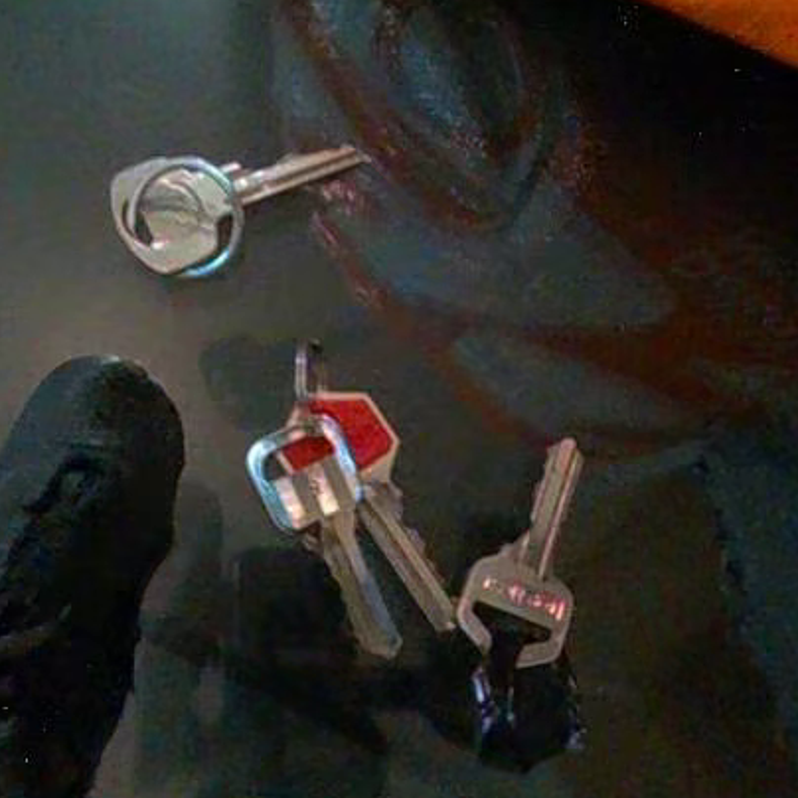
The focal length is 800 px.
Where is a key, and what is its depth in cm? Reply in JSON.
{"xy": [512, 581], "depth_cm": 13.4}
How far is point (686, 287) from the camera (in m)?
0.17
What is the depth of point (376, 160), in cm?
16.5
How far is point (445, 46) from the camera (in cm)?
17.5
